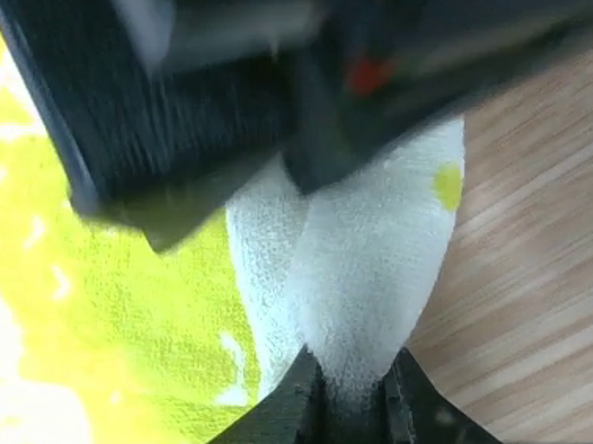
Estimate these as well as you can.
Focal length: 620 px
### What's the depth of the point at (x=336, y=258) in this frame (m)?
It's 0.129 m away.

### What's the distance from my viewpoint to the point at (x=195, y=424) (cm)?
It's roughly 16.0 cm from the lens.

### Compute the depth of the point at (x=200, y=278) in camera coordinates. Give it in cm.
15.9 cm or so.

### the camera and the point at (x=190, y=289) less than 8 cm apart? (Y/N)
N

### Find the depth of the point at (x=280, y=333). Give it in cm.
The point at (x=280, y=333) sits about 14.2 cm away.

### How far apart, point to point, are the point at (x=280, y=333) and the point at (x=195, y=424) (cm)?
I'd say 3.9 cm.

